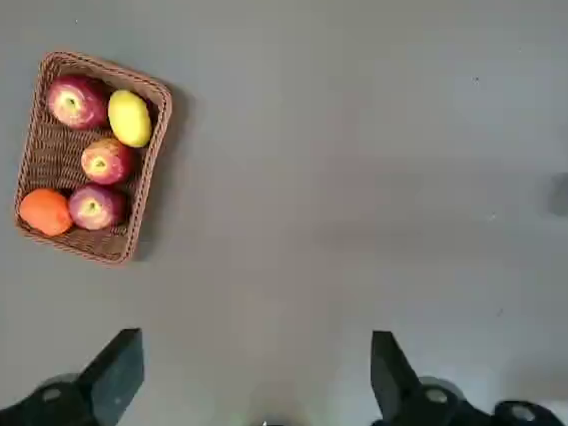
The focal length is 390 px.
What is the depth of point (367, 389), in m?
0.721
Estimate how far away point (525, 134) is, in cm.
61.3
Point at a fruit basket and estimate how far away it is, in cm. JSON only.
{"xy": [50, 164], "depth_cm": 61.5}
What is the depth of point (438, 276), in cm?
66.9
